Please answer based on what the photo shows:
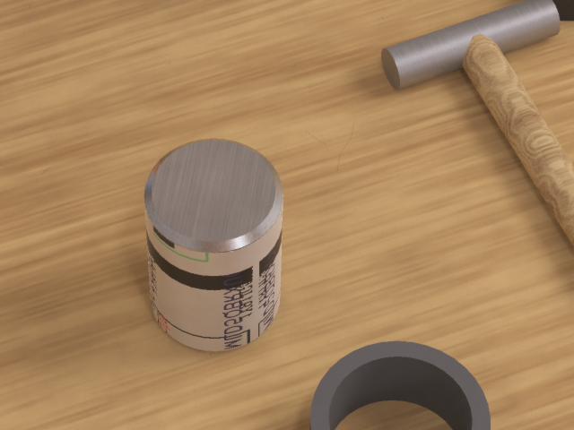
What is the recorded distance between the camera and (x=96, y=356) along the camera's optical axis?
3.992ft

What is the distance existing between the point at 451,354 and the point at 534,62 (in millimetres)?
219

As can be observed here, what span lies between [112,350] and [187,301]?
0.225ft

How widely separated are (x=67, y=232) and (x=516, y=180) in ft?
0.879

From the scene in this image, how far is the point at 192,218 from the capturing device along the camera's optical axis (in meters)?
1.138

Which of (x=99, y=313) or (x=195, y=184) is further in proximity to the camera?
(x=99, y=313)

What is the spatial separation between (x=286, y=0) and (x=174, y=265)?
10.81 inches

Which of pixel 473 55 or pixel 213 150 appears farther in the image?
pixel 473 55

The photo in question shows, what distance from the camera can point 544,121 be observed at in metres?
1.291

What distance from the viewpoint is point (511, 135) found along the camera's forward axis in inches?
50.72

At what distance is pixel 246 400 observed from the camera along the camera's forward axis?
1203 millimetres

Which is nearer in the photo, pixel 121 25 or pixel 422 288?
pixel 422 288

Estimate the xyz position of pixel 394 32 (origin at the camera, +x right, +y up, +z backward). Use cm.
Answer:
(6.7, 11.4, -135.3)

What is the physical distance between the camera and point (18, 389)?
1.204 metres

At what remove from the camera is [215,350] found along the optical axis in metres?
1.214

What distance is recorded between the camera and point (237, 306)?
118.0cm

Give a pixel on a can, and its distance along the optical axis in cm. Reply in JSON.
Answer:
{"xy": [214, 244], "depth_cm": 113.0}

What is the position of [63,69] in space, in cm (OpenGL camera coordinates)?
(-13.8, 9.0, -133.2)
